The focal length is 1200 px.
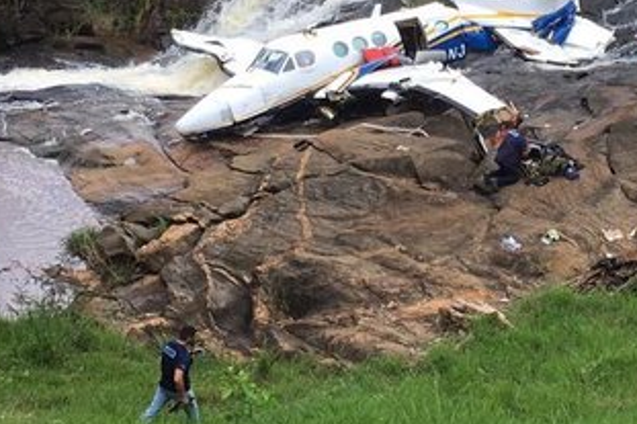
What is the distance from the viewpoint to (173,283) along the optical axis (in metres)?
17.3

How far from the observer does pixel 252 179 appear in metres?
19.7

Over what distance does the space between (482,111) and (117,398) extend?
8.21 metres

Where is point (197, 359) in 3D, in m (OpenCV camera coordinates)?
(-1.48, 1.82, 15.42)

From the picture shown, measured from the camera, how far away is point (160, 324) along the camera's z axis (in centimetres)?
1653

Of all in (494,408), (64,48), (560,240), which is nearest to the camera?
(494,408)

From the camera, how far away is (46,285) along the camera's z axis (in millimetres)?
17654

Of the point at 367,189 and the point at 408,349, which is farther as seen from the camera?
the point at 367,189

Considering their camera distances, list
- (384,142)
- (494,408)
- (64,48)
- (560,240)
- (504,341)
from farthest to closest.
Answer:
(64,48) → (384,142) → (560,240) → (504,341) → (494,408)

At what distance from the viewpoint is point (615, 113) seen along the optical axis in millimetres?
19730

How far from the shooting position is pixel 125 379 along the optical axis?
14.8 metres

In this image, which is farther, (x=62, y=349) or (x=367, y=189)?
(x=367, y=189)

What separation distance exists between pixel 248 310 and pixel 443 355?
3.46 metres

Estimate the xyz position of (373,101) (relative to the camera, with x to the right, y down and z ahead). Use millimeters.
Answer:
(1014, -2030, 21957)

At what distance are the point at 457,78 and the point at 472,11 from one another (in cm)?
382

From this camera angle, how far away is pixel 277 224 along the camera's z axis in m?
17.9

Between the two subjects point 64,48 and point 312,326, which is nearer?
point 312,326

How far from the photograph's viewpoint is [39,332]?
15.8m

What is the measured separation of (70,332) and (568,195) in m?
7.26

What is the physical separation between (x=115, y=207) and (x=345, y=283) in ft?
16.7

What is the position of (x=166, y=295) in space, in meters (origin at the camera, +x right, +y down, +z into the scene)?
(-2.08, 1.15, 17.22)

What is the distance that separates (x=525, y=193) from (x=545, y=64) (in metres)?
6.07

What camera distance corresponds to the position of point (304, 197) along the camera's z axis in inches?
728
